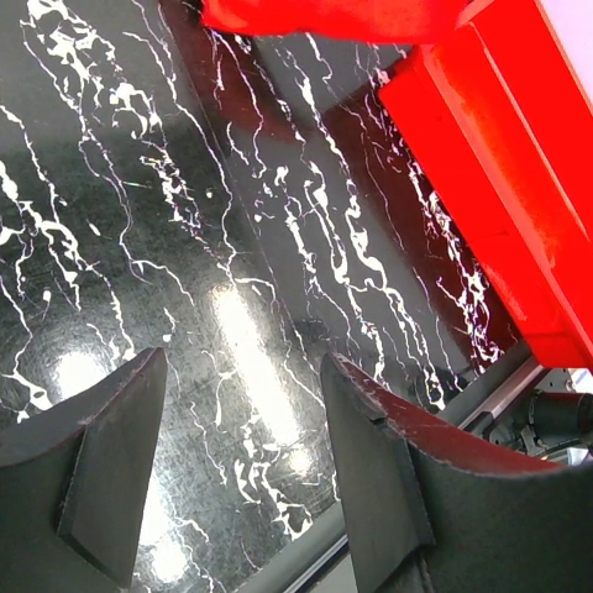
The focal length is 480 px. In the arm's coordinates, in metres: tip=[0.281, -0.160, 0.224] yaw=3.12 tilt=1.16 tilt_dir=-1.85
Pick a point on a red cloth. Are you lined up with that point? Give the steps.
Red cloth: at (374, 21)
Where the gripper would land, going straight down: (86, 387)
Offset right in the picture ≈ 0.175 m
Offset up in the picture ≈ 0.290 m
Picture right, in the arm's axes = (cos(yaw), sin(yaw)) = (cos(3.12), sin(3.12)) = (-1.000, 0.022)
Picture up, in the arm's axes = (-sin(yaw), cos(yaw)) = (-0.022, -1.000)
Move = offset right × picture right + offset up × picture up = 0.175 × (-1.000, 0.022) + 0.290 × (-0.022, -1.000) = (-0.181, -0.286) m
New position = tip + move = (0.281, -0.160) + (-0.181, -0.286) = (0.100, -0.446) m
Distance to move = √((-0.181)² + (-0.286)²) = 0.338 m
Lined up (within 0.02 m)? 0.338 ≥ 0.02, so no
